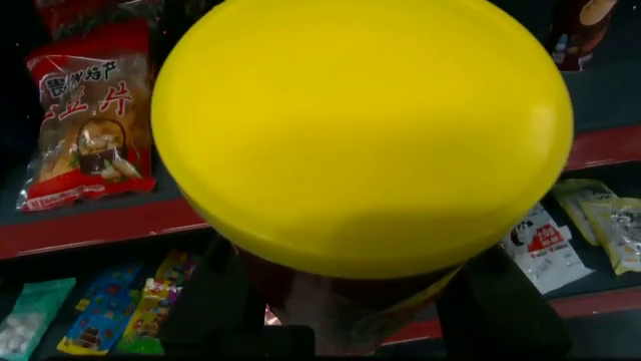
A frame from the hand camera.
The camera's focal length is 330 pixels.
Tell me the distance between the camera and the spot at (165, 34). (in cm)
Answer:
52.5 cm
What is the depth value of the spot at (543, 223)? (in cm)
Answer:
70.1 cm
Hey, which is nearer the camera, the spot at (50, 61) or the spot at (24, 293)?
Answer:
the spot at (50, 61)
